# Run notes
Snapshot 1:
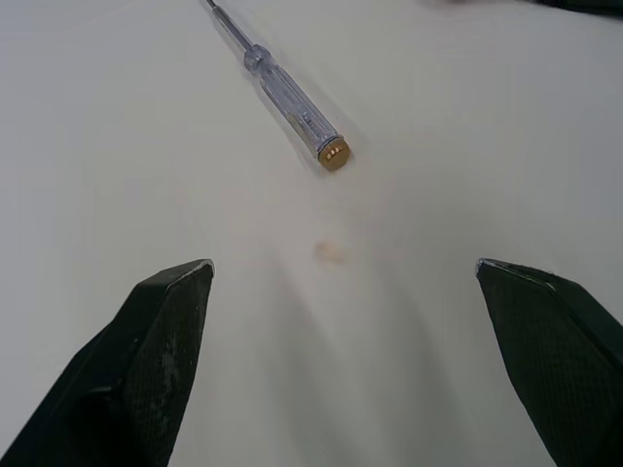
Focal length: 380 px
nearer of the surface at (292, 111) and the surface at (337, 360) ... The surface at (337, 360).
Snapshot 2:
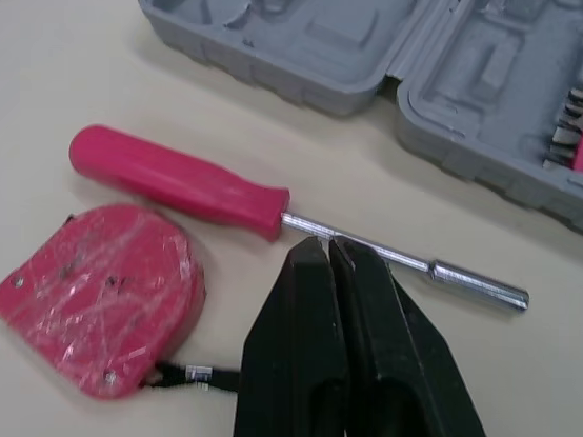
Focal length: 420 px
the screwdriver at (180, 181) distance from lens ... 146 mm.
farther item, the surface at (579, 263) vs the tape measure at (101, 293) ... The surface at (579, 263).
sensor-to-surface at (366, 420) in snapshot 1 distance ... 129 mm.
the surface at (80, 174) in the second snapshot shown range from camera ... 163 mm.
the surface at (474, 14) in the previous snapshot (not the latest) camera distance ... 165 mm.
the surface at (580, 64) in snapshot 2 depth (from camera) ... 179 mm.
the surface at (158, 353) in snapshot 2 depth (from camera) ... 128 mm.
